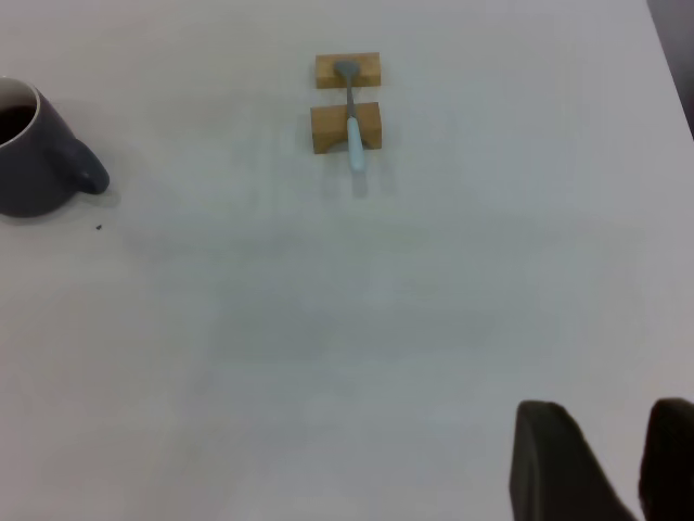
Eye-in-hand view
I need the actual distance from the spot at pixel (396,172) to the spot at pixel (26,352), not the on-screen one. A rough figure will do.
13 in
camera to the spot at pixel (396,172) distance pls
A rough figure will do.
22 in
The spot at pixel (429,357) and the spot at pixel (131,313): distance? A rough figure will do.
9 in
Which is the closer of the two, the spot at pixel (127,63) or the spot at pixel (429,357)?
The spot at pixel (429,357)
